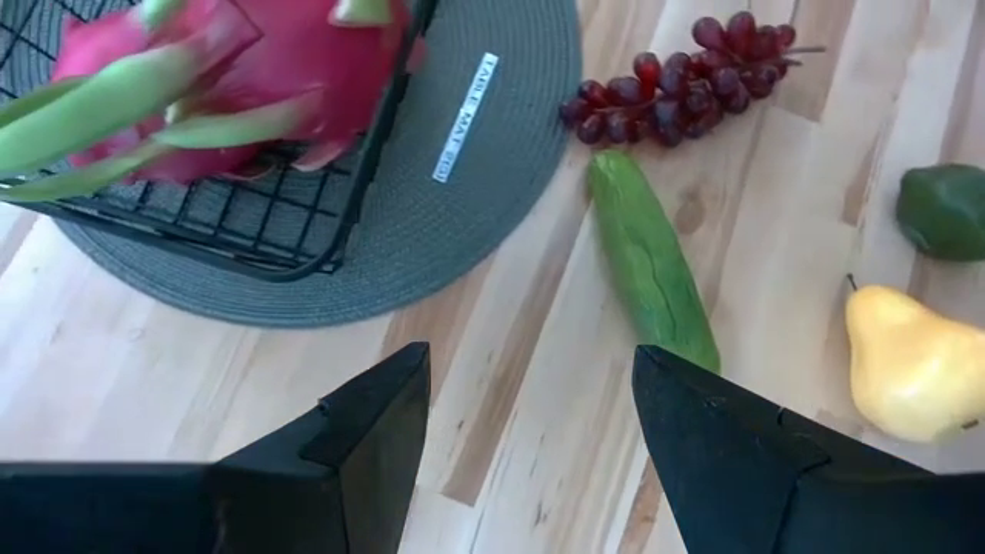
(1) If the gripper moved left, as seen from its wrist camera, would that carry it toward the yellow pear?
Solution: no
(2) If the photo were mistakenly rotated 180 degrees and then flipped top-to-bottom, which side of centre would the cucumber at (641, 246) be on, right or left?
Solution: left
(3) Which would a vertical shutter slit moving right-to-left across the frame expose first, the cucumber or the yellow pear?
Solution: the yellow pear
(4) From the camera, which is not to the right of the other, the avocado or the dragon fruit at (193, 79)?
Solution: the dragon fruit
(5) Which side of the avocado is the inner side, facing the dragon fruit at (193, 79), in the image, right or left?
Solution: left
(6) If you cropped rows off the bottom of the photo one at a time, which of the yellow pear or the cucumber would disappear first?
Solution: the yellow pear
